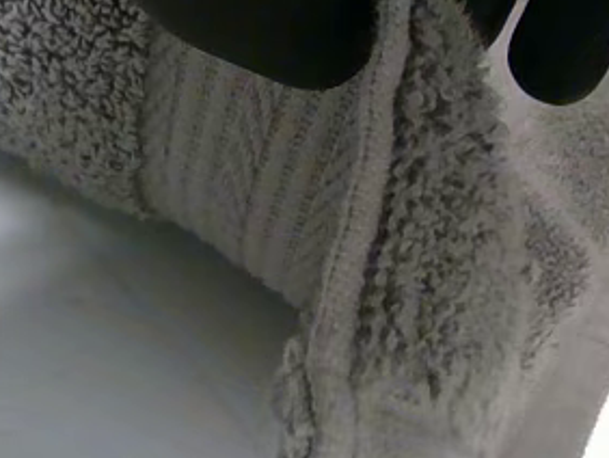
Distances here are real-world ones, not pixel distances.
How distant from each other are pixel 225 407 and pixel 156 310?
2.3 centimetres

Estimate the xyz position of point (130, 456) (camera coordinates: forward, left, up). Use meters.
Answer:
(0.157, 0.029, -0.038)

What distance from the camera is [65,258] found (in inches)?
6.82

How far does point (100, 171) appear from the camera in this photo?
0.177 meters

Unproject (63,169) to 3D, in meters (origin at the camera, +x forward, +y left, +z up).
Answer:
(0.178, 0.047, 0.012)

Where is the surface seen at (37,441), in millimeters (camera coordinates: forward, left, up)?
(151, 42, -34)

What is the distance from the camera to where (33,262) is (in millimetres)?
169

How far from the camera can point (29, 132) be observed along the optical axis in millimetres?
175

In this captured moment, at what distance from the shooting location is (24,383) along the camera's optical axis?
155mm

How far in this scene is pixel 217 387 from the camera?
0.567 ft

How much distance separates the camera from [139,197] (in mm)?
180

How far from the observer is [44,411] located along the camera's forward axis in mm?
154

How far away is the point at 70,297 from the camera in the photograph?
169 millimetres
